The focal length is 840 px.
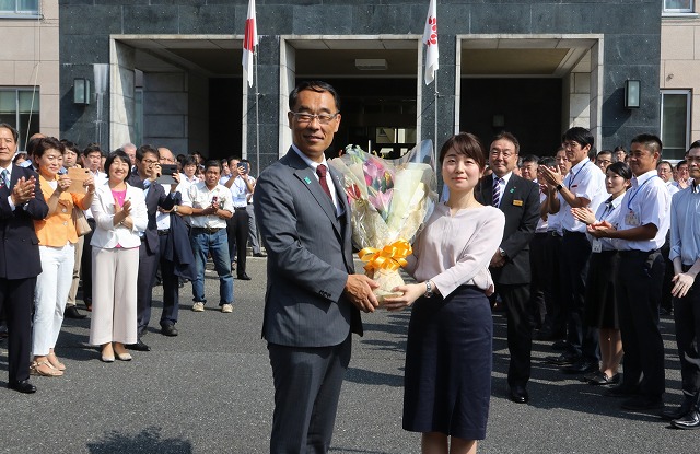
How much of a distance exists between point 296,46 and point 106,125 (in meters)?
4.43

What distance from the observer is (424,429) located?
442cm

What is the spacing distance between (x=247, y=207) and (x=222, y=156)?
995cm

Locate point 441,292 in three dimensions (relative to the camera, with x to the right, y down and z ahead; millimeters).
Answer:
(464, 334, 4254)

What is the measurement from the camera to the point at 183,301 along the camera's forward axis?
12.2 meters

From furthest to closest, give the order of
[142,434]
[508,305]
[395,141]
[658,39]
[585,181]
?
[395,141]
[658,39]
[585,181]
[508,305]
[142,434]

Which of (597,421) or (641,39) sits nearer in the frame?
(597,421)

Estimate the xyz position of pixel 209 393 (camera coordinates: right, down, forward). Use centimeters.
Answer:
(-116, 138, 693)

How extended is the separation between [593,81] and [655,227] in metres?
11.7

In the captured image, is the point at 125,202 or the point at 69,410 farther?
the point at 125,202

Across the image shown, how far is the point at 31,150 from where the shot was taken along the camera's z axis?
334 inches

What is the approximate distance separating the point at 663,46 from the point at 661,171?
7516 mm

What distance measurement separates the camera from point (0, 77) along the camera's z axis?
20.6 m

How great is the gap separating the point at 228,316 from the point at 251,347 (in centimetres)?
201

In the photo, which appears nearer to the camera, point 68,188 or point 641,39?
point 68,188

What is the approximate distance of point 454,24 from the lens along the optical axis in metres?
17.3

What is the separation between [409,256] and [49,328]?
4.38 metres

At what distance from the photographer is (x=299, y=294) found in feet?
12.8

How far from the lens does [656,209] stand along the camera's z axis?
22.0 feet

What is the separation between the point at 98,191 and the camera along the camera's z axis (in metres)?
8.29

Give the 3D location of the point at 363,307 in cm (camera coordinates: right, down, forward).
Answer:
(6, 38, 389)

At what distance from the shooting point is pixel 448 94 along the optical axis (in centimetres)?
1747

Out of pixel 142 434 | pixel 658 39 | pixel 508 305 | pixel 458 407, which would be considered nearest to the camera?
pixel 458 407
